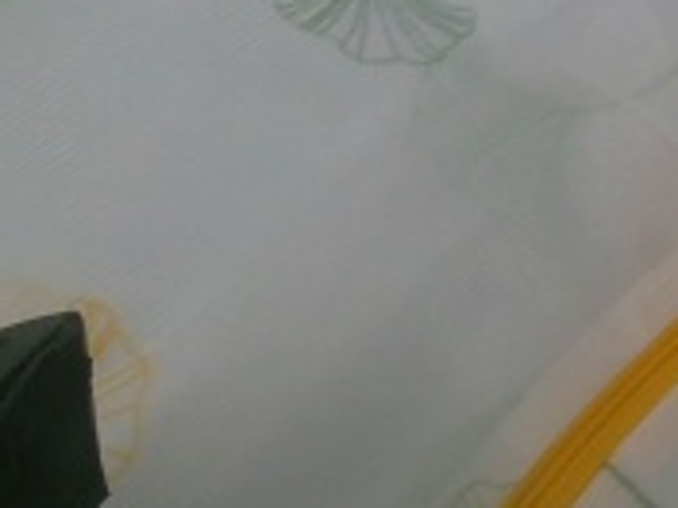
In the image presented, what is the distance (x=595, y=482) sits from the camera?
0.493 ft

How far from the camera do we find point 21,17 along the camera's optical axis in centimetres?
15.5

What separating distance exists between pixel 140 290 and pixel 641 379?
0.314 ft

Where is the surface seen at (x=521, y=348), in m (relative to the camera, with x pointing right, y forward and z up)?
(0.035, 0.156, -0.018)

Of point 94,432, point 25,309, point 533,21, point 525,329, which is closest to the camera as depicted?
point 94,432

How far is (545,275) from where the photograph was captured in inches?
6.39

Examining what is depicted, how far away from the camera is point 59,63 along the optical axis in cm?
15.4

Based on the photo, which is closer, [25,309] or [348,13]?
[25,309]

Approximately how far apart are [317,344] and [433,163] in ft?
0.145

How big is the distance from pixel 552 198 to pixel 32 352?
116mm

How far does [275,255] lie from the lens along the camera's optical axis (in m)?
0.151

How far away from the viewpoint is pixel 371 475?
0.464 feet

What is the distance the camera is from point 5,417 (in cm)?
7.4

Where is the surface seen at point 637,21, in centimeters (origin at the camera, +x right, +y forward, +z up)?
(6.8, 19.0, 5.3)

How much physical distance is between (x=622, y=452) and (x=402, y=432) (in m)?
0.043

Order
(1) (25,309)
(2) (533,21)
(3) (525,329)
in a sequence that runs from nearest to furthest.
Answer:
1. (1) (25,309)
2. (3) (525,329)
3. (2) (533,21)

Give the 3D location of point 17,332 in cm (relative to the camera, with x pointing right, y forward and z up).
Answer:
(-3.3, 8.6, -0.8)

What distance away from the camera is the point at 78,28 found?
0.157m

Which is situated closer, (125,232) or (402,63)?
(125,232)

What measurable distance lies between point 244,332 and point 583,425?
65 millimetres

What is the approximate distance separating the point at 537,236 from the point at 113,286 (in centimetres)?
8.1

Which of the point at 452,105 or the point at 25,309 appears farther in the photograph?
the point at 452,105

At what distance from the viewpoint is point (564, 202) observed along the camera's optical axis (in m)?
0.169
